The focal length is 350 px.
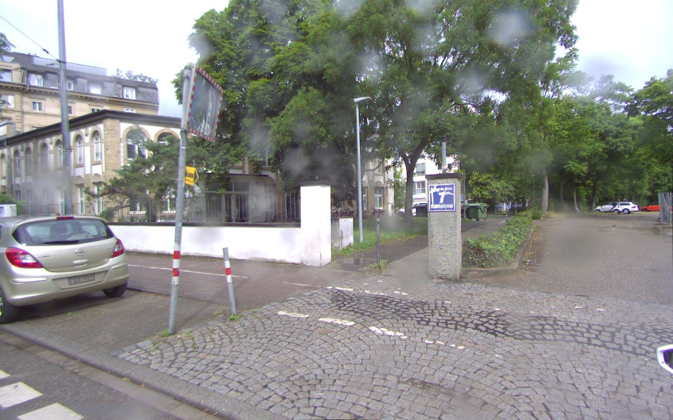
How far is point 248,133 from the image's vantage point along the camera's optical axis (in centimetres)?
1921

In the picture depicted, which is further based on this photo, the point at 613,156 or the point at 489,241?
the point at 613,156

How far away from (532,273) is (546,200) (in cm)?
3020

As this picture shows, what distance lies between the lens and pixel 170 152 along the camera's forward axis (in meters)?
19.7

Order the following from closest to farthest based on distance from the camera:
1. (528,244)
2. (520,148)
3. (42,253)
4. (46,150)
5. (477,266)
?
(42,253)
(477,266)
(528,244)
(520,148)
(46,150)

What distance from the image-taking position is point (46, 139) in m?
27.7

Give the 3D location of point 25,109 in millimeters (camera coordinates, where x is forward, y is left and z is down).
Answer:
(41307, 37551, -11861)

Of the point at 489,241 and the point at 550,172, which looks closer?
the point at 489,241

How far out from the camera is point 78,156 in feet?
85.7

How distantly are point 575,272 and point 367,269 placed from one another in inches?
156

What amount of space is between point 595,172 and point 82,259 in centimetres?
4596

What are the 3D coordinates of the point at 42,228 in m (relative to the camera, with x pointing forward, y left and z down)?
(4.85, 4.17, 0.21)

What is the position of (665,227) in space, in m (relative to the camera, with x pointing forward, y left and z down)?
(17.11, -16.19, 0.72)

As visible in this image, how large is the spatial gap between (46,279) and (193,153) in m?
15.7

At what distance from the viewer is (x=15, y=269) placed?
467cm

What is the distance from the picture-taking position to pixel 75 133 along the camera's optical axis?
25747mm

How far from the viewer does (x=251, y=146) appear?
19163 mm

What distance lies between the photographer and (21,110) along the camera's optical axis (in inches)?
1618

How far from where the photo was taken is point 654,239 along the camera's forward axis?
12.1 metres

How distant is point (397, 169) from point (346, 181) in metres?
36.8

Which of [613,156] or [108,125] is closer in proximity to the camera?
[108,125]

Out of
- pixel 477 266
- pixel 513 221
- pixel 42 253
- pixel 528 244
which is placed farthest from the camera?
pixel 513 221

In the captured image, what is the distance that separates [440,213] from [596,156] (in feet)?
127
